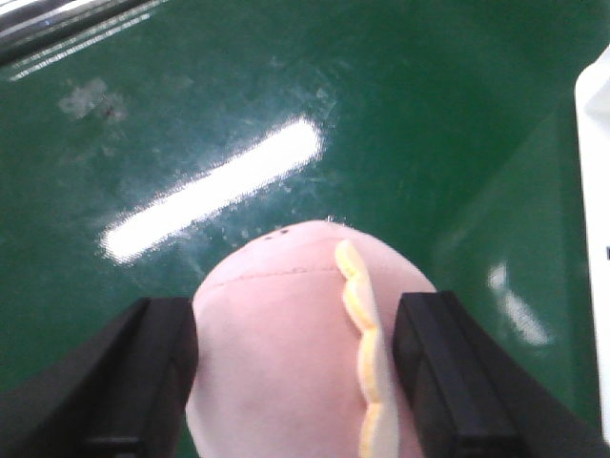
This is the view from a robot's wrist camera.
Question: Range to point (538, 111)?
1) 0.236 m
2) 0.408 m
3) 0.704 m
Answer: 1

Question: Looking at this photo, what's the depth of point (432, 390)?
1) 0.086 m
2) 0.027 m
3) 0.048 m
Answer: 1

Question: which one closer to camera, point (536, 404) or point (179, 414)?
1) point (536, 404)
2) point (179, 414)
Answer: 1

Question: Estimate the true distance between point (432, 390) and point (389, 297).
1) 0.010 m
2) 0.020 m
3) 0.005 m
4) 0.038 m
Answer: 4

Question: Of the two, point (387, 78) and point (389, 297), which is closest to the camera?
1) point (389, 297)
2) point (387, 78)
Answer: 1

